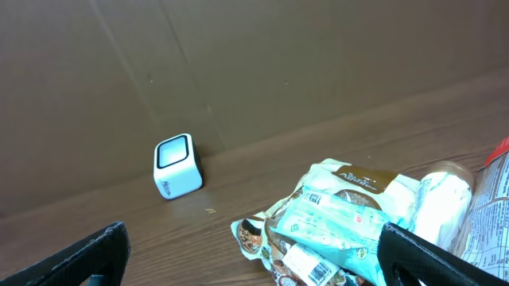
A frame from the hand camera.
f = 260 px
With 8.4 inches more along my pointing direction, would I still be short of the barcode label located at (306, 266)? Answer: no
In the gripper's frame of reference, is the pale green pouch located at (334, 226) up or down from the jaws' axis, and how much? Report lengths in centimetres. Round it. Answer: down 12 centimetres
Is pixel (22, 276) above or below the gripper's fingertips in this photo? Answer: below
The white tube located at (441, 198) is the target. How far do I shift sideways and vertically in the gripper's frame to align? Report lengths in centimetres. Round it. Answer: right 18 centimetres and down 8 centimetres
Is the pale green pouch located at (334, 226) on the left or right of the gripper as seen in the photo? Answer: right
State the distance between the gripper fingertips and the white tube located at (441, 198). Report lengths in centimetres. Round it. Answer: 24 centimetres
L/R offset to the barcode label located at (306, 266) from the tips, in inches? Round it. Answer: right 2 inches
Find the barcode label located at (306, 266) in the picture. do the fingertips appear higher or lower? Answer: higher
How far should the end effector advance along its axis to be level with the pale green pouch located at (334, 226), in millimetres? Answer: 142 millimetres
